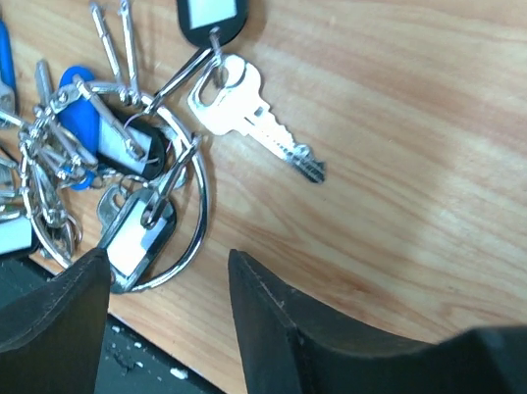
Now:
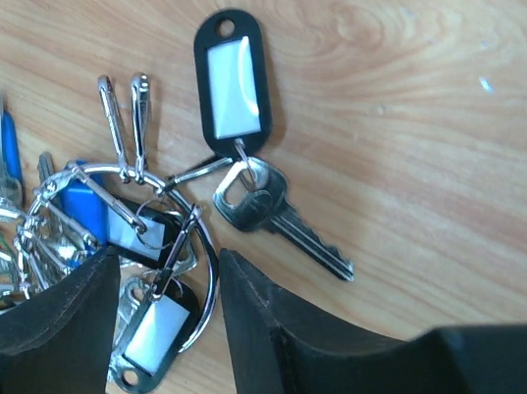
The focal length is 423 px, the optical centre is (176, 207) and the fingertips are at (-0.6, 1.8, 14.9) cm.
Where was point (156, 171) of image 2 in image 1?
[146, 83]
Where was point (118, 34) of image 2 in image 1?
out of view
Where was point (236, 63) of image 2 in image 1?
out of view
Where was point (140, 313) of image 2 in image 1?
[120, 219]
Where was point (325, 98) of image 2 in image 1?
out of view
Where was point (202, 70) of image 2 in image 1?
out of view
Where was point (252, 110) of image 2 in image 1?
out of view
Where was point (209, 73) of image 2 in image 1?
out of view
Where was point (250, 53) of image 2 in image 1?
out of view
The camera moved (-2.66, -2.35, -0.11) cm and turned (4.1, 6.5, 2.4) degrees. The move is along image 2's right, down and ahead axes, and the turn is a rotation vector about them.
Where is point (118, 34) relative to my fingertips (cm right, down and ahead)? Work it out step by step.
Same point in image 1: out of view, so can't triangulate
Estimated depth ≈ 15.1 cm
Right of the camera = (x - centre x) × depth / focal length = (118 - 176) × 15.1 / 423 = -2.1 cm
Down from the camera = (y - centre y) × depth / focal length = (34 - 207) × 15.1 / 423 = -6.2 cm
From the fingertips = (right, down, depth) - fingertips = (-2.1, -6.2, 15.1) - (-0.6, 1.8, 14.9) = (-1.5, -8.0, 0.2) cm
Between the fingers? no
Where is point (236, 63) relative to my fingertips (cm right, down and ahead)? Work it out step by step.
Same point in image 1: out of view, so can't triangulate
Estimated depth ≈ 13.1 cm
Right of the camera = (x - centre x) × depth / focal length = (236 - 176) × 13.1 / 423 = 1.9 cm
Down from the camera = (y - centre y) × depth / focal length = (63 - 207) × 13.1 / 423 = -4.5 cm
From the fingertips = (right, down, depth) - fingertips = (1.9, -4.5, 13.1) - (-0.6, 1.8, 14.9) = (2.5, -6.3, -1.8) cm
Between the fingers? no
